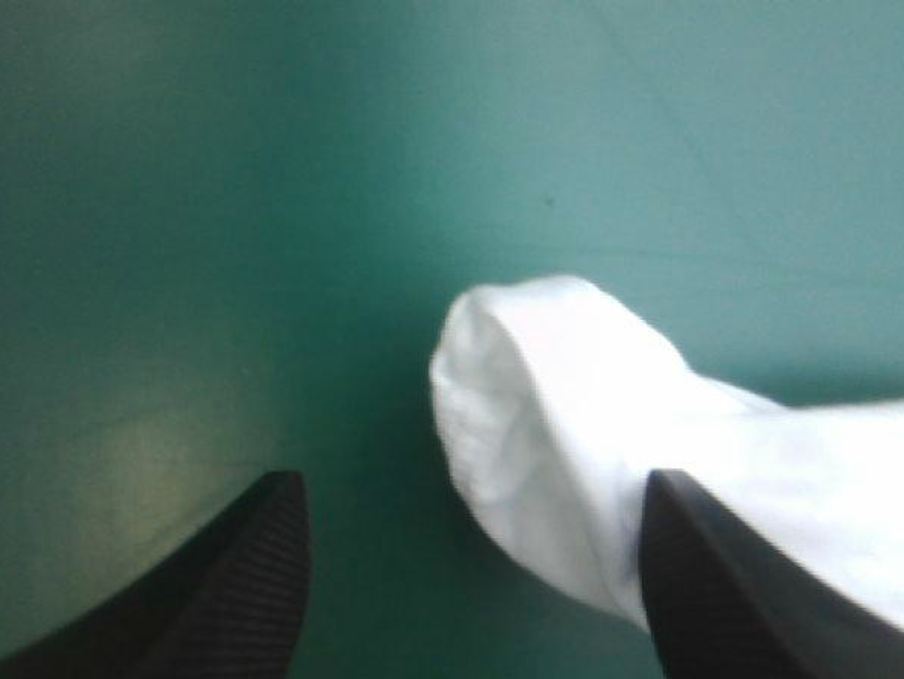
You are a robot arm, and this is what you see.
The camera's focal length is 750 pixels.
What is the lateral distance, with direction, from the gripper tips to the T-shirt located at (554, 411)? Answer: Right 13 mm.
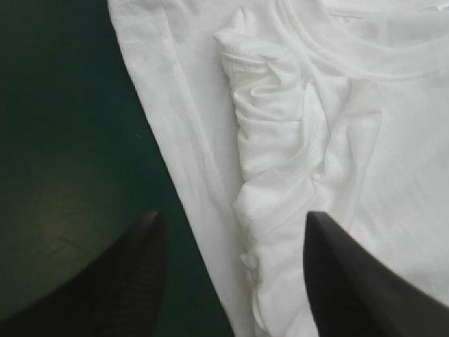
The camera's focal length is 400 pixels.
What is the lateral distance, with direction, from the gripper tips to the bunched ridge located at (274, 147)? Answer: Right 26 mm.
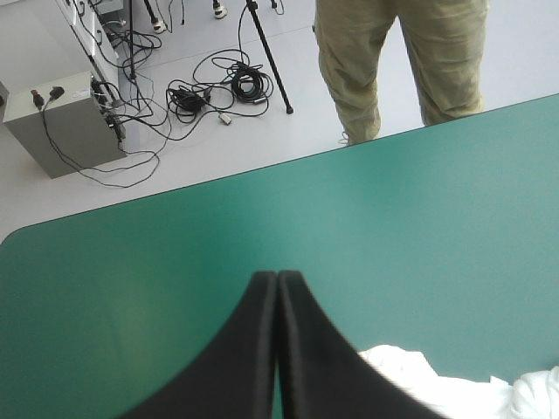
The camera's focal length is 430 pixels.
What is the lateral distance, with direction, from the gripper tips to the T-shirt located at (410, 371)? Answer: Right 132 mm.
